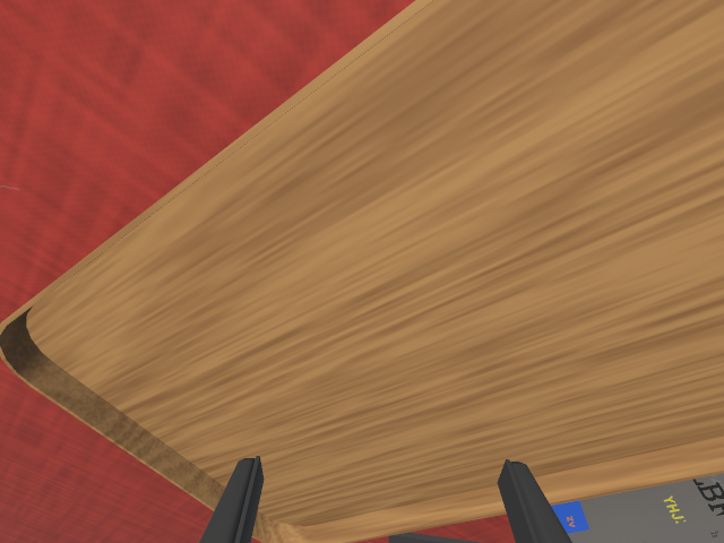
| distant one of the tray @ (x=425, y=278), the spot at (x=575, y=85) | The tray @ (x=425, y=278) |
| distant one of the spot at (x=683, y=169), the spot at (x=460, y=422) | The spot at (x=460, y=422) |
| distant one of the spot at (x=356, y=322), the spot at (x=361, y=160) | The spot at (x=356, y=322) |
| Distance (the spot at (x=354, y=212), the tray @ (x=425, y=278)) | 3.5 cm |
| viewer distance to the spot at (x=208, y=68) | 10.9 cm |
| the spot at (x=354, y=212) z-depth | 12.4 cm |
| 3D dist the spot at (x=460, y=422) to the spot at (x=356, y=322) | 7.2 cm |
